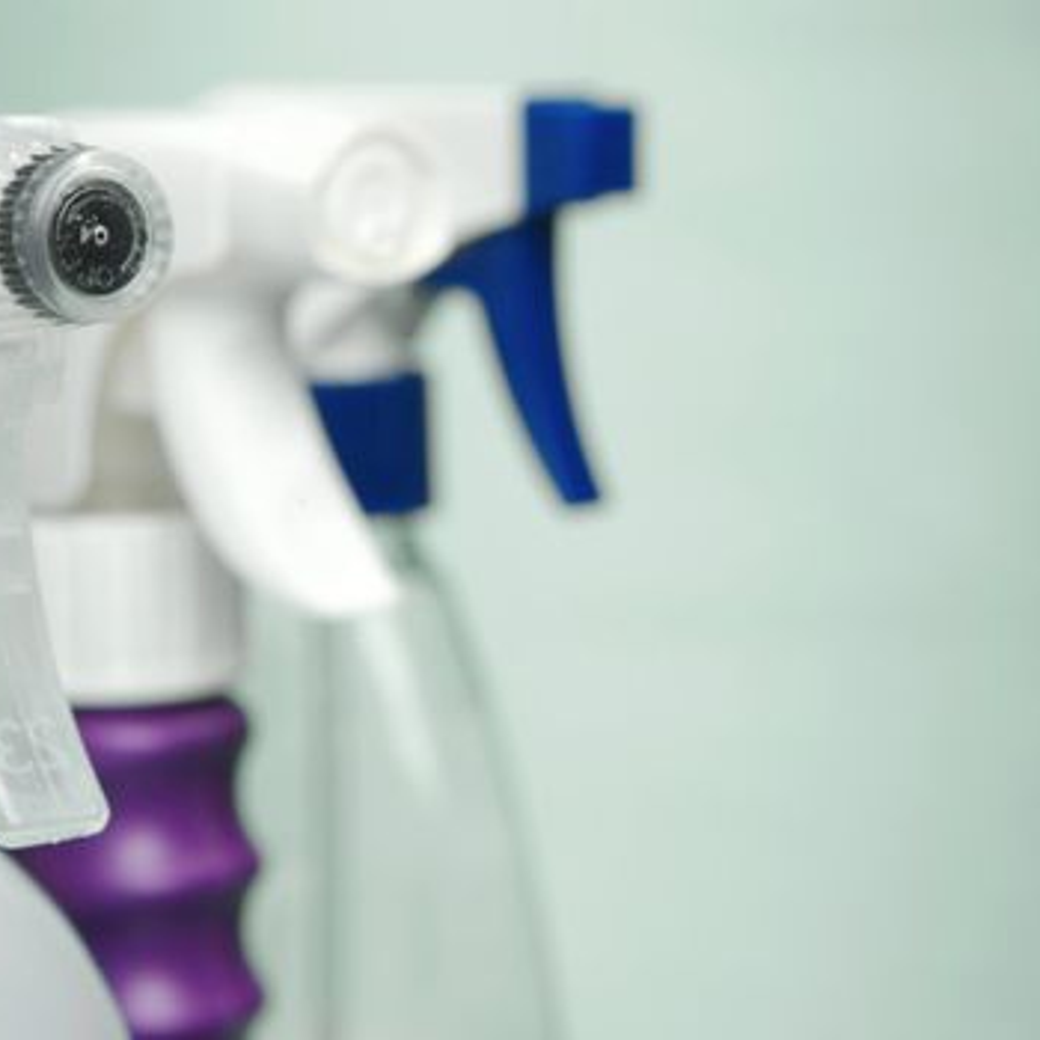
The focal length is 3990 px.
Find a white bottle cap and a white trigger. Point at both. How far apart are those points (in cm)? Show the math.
White bottle cap: at (138, 607), depth ≈ 58.4 cm
White trigger: at (260, 459), depth ≈ 58.0 cm
Difference across the image ≈ 2.8 cm
Depth difference = 58.4 − 58.0 = 0.4 cm
Straight-line distance = √(difference across the image² + depth difference²) = √(2.8² + 0.4²) = 2.8 cm
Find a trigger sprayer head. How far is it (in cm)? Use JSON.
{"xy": [500, 289], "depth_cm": 60.8}
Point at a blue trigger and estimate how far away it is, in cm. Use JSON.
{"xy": [530, 274], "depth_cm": 60.8}
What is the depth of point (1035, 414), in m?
0.749
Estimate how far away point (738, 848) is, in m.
0.756
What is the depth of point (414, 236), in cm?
57.6
